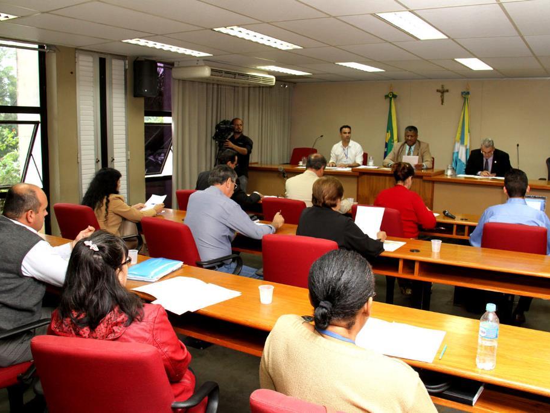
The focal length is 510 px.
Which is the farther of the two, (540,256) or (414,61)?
(414,61)

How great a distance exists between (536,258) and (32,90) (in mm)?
5802

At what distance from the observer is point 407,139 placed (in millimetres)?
7939

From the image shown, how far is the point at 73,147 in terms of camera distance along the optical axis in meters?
6.58

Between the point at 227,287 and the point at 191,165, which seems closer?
the point at 227,287

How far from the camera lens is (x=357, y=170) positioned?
7.47 m

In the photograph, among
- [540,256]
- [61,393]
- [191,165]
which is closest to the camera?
[61,393]

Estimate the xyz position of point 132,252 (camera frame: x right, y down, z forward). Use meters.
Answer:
(-0.86, 0.28, 3.07)

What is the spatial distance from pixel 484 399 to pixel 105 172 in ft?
11.2

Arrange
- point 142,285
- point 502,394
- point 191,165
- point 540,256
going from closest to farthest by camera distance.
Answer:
point 502,394
point 142,285
point 540,256
point 191,165

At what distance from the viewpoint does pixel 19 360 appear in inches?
90.9

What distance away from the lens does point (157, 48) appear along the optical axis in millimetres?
6406

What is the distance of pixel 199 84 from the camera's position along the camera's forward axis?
8468mm

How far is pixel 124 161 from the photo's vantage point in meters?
7.32

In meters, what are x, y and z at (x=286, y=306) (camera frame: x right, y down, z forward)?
(0.05, 0.46, 2.39)

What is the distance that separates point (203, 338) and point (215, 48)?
15.1ft

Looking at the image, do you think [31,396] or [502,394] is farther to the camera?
[31,396]

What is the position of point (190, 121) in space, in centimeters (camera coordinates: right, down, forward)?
(-139, -139, 842)

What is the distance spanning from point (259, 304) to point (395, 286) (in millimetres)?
3251

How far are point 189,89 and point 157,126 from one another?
795mm

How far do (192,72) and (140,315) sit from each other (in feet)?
20.5

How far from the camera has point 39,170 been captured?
6.49 meters

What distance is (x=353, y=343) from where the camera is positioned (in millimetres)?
1478
